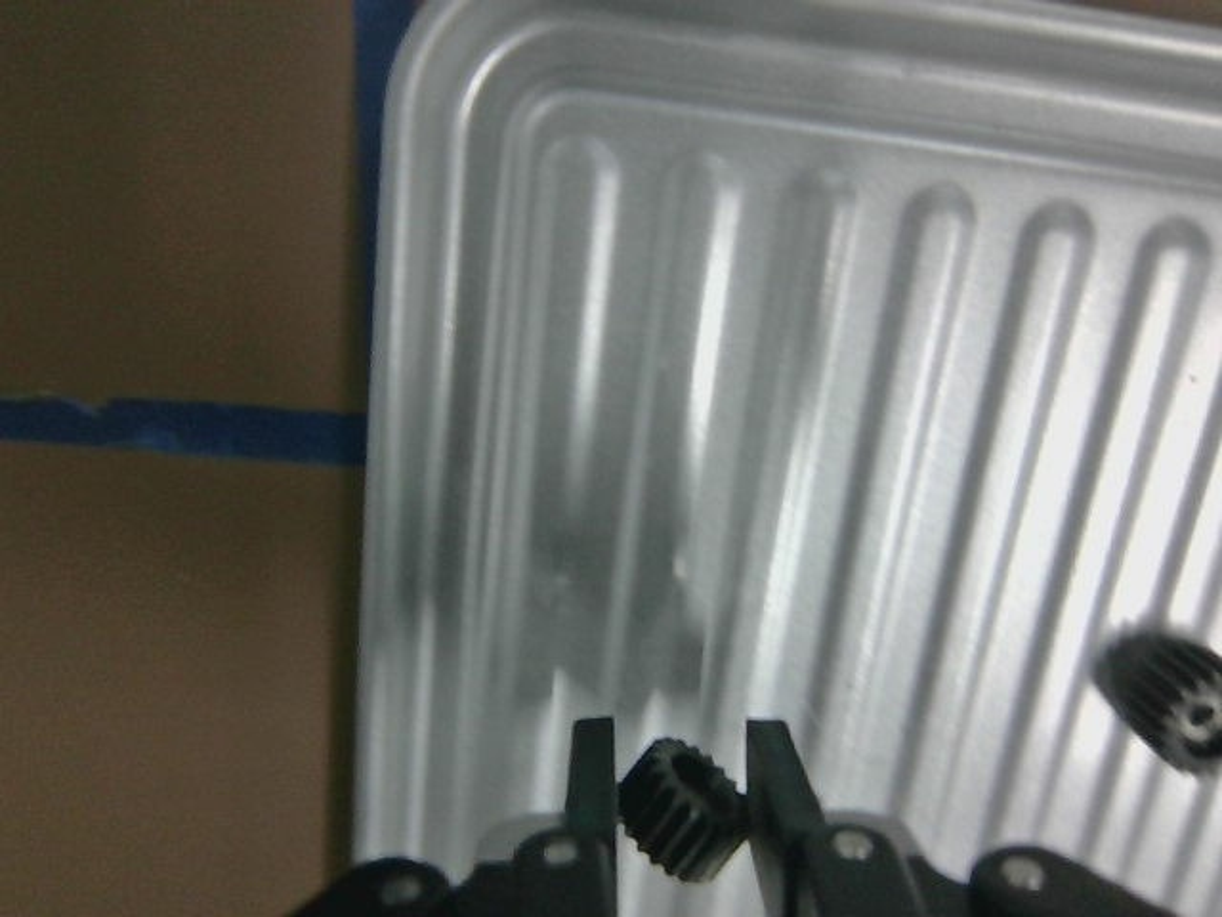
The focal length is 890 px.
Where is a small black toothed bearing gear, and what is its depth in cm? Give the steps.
Pixel: (1159, 679)
Edges: (1158, 633), (1158, 753)
Span in the image = 753 − 633 = 120 px
Real span ≈ 2.2 cm
Distance = focal length × real span ÷ span in the image = 890 × 2.2 ÷ 120 = 16.3 cm
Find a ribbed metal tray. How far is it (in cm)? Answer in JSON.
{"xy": [799, 333], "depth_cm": 15.4}
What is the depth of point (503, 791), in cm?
17.8
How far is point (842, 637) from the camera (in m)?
0.168
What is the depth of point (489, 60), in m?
0.141
